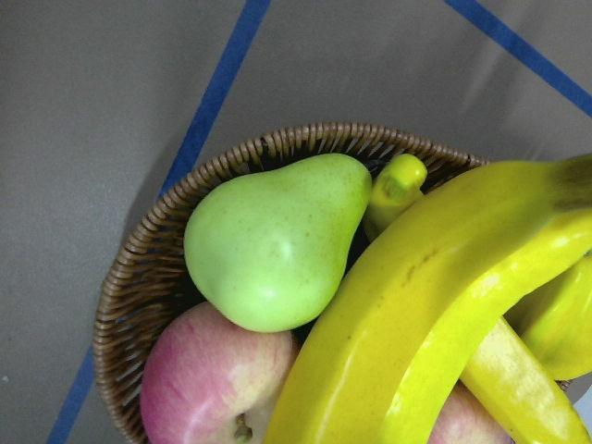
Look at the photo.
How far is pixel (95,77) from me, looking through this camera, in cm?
19.3 cm
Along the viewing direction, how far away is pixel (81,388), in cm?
24.8 cm
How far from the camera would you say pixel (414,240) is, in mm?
175 mm
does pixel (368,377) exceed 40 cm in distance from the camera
nope
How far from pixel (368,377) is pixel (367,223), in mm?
71 mm
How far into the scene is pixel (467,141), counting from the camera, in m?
0.258 m
